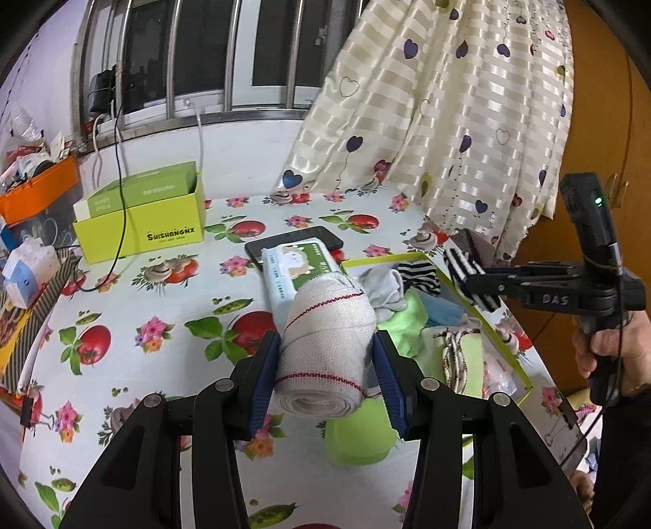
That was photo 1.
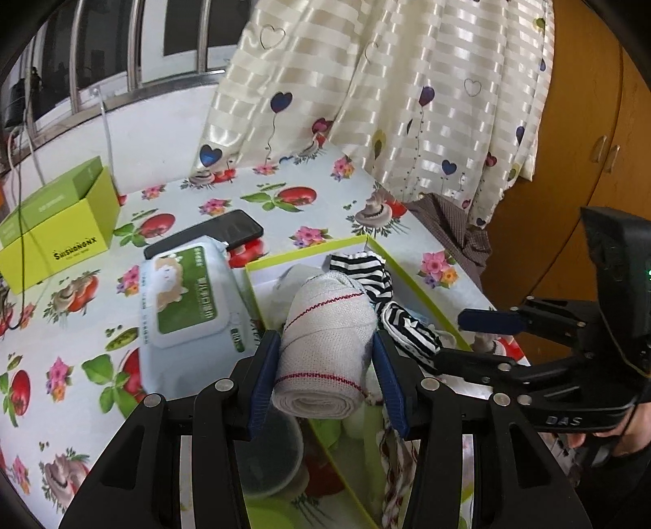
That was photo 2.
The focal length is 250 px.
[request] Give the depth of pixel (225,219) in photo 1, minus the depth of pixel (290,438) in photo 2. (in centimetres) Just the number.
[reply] 37.7
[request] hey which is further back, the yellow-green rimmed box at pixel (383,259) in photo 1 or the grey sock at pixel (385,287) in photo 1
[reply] yellow-green rimmed box
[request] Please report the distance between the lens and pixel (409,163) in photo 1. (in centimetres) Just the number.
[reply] 60.6
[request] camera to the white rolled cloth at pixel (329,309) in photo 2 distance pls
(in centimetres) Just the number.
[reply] 11.3
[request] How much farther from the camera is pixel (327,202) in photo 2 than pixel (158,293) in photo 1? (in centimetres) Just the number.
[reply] 9.8
